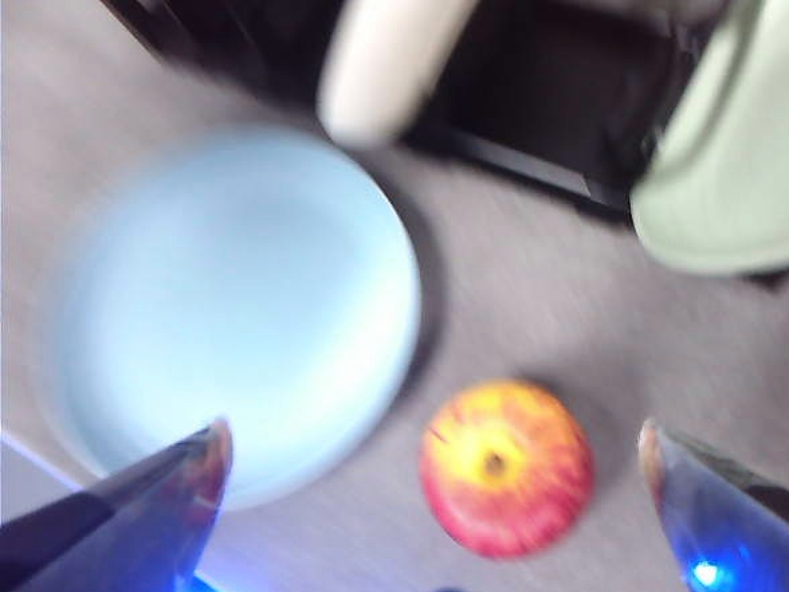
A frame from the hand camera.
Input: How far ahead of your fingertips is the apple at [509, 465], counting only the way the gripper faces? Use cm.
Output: 7.8 cm
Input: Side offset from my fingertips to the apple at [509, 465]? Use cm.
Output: 2.6 cm right
